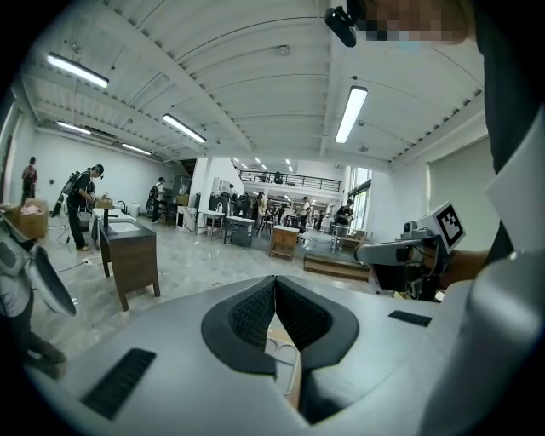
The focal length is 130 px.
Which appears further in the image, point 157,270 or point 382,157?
point 382,157

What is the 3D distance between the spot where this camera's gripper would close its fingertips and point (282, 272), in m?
2.604

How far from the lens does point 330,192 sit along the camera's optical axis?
5.167 m

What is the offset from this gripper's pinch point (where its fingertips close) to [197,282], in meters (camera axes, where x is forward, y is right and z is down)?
(1.464, -1.087, 0.922)

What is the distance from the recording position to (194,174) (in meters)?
4.234

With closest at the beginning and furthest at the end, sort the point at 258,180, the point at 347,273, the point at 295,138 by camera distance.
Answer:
the point at 347,273 → the point at 295,138 → the point at 258,180

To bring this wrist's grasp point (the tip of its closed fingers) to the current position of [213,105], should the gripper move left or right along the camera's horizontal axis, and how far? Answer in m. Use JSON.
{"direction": "left", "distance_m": 1.073}

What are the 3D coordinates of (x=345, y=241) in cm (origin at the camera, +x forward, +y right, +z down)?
(388.4, 240.8, 88.2)

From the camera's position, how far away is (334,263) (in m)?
2.771

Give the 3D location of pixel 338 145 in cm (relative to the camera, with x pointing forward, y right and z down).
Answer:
(266.0, 157.6, -167.6)

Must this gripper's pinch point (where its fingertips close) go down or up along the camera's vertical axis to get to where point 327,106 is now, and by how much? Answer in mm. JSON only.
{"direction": "up", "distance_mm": 1623}

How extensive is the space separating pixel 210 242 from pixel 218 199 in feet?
4.663

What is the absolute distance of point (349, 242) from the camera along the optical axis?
3.863 m

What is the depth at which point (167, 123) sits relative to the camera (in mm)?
2287

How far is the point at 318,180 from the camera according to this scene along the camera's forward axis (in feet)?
17.290

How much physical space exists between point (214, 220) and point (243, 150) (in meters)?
2.299

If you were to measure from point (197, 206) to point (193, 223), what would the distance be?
2.645 ft

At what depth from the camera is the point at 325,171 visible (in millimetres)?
5153

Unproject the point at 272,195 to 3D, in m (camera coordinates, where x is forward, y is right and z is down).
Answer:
(5.595, -0.030, -0.862)

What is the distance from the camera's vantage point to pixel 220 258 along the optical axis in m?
2.530

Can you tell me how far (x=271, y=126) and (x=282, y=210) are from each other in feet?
9.512

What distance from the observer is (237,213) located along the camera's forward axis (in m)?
4.396

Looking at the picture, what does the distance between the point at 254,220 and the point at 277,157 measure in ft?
6.385

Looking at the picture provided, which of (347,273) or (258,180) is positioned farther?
(258,180)

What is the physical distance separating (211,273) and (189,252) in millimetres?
947

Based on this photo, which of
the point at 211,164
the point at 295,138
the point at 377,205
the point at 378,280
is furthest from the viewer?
the point at 211,164

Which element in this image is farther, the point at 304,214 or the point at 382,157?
the point at 304,214
